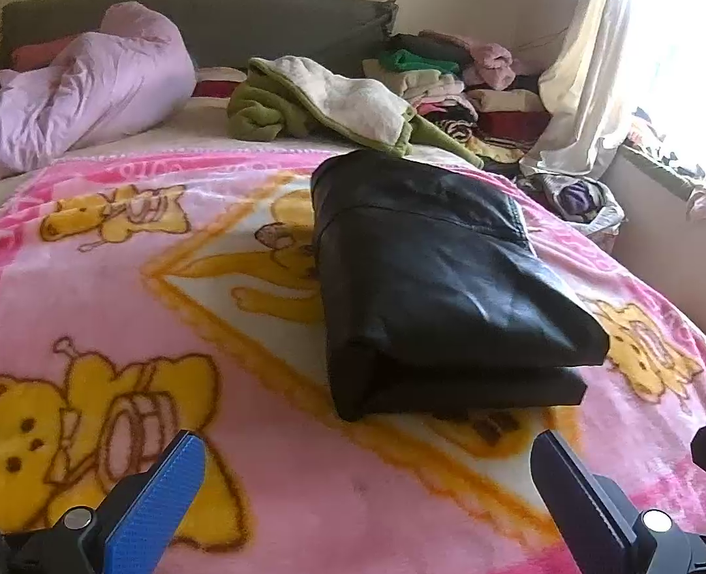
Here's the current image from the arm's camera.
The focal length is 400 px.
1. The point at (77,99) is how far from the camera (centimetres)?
Roughly 66.3 cm
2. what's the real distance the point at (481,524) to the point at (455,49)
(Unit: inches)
Roughly 79.1 in
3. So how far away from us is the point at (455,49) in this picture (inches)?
Roughly 65.7 in
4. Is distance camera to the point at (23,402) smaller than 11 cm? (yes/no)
No
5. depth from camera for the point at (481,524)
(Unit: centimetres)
Roughly 20.1 cm
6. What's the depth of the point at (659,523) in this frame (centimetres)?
Roughly 5.4 cm
